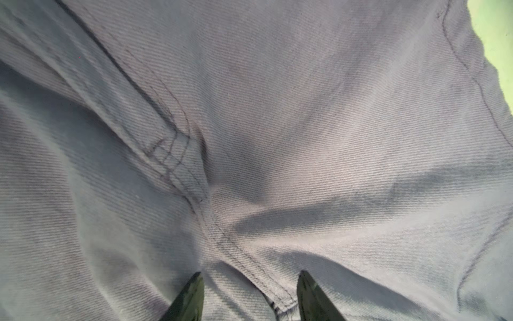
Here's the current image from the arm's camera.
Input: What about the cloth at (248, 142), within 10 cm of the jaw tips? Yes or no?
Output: yes
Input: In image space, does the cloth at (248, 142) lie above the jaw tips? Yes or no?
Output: yes
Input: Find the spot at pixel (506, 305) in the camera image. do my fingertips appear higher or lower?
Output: higher
